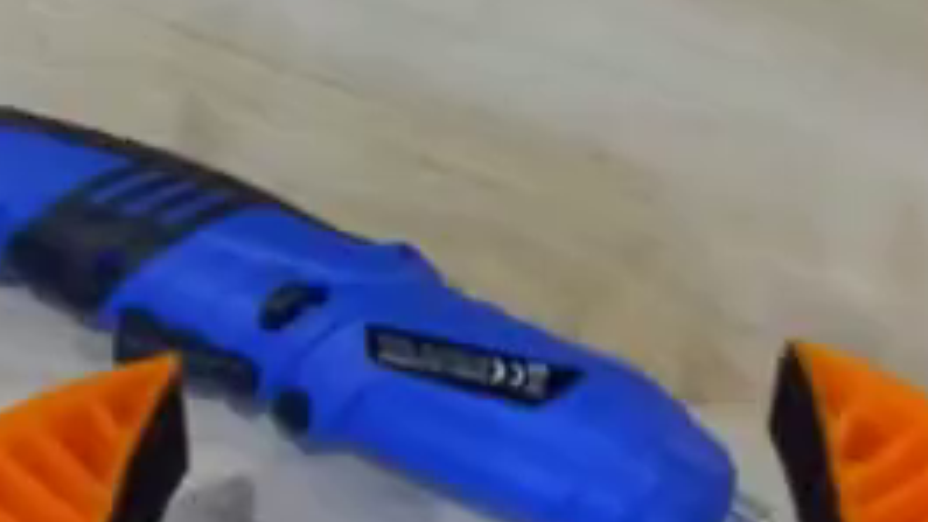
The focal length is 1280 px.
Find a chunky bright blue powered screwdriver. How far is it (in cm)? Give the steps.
Location: (316, 324)
Opposite edges: (310, 447), (392, 241)
Size in pixels = √((392 - 310)² + (447 - 241)²) = 222 px
True size ≈ 5.3 cm
Depth = focal length × true size / size in pixels = 1280 × 5.3 / 222 = 30.6 cm
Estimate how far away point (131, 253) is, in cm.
29.7
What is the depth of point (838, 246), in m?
0.38
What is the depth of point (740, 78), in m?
0.39
